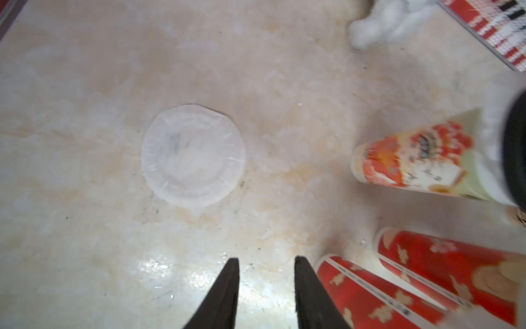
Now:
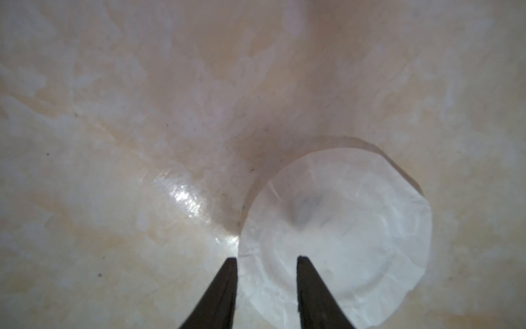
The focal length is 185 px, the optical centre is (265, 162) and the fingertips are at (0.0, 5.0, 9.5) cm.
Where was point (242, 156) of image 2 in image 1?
[130, 126]
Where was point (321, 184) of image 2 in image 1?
[175, 126]
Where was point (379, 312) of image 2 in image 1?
[234, 179]
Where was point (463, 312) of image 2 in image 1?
[289, 169]
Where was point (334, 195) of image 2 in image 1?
[185, 130]
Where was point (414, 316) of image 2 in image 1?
[262, 179]
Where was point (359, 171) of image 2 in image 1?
[189, 113]
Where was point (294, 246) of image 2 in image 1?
[175, 162]
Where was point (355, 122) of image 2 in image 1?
[179, 96]
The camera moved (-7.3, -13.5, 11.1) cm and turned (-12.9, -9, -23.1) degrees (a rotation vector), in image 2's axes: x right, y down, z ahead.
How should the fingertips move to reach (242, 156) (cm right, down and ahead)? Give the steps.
Same point in image 1: (130, 126)
Lens distortion: small
Without the rotation = (130, 126) rotated by (12.9, 9, 23.1) degrees = (191, 40)
Parallax in y = 40 − 156 = -116 px
Pixels from centre = 40 − 162 = -122 px
Depth = (focal length × move down − pixels from centre × move ahead) ÷ parallax = (185 × (-13.5) − (-122) × 11.1) ÷ (-116) = (-2497.5 − (-1354.2)) ÷ (-116) = -1143.3 ÷ (-116) = 9.9 cm
Right of the camera = (x − centre x) × depth ÷ focal length = (242 − 265) × 9.9 ÷ 185 = -1.2 cm
Down from the camera = (y − centre y) × depth ÷ focal length = (156 − 162) × 9.9 ÷ 185 = -0.3 cm
From the fingertips = (right, down, depth) − fingertips = (-1.2, -0.3, 9.9) − (0.0, 5.0, 9.5) = (-1.2, -5.3, 0.4) cm
Would closing now pinch that exact spot? no
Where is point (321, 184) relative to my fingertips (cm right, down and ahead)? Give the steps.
Same point in image 1: (175, 126)
Lens distortion: small
Without the rotation = (175, 126) rotated by (12.9, 9, 23.1) degrees = (232, 56)
Parallax in y = 56 − 184 = -128 px
Pixels from centre = 56 − 162 = -106 px
Depth = (focal length × move down − pixels from centre × move ahead) ÷ parallax = (185 × (-13.5) − (-106) × 11.1) ÷ (-128) = (-2497.5 − (-1176.6)) ÷ (-128) = -1320.9 ÷ (-128) = 10.3 cm
Right of the camera = (x − centre x) × depth ÷ focal length = (321 − 265) × 10.3 ÷ 185 = 3.1 cm
Down from the camera = (y − centre y) × depth ÷ focal length = (184 − 162) × 10.3 ÷ 185 = 1.2 cm
From the fingertips = (right, down, depth) − fingertips = (3.1, 1.2, 10.3) − (0.0, 5.0, 9.5) = (3.1, -3.8, 0.8) cm
Would closing now pinch that exact spot? no
